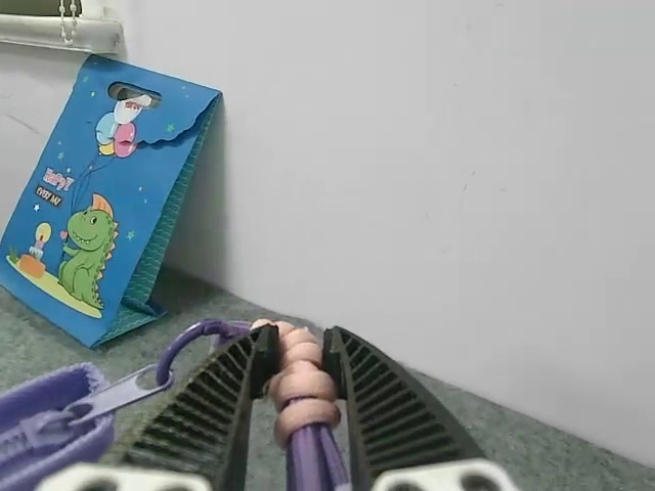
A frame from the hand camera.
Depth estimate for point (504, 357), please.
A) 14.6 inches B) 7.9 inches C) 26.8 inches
A) 14.6 inches
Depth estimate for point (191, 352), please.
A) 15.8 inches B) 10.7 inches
A) 15.8 inches
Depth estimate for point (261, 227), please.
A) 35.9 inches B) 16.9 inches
B) 16.9 inches
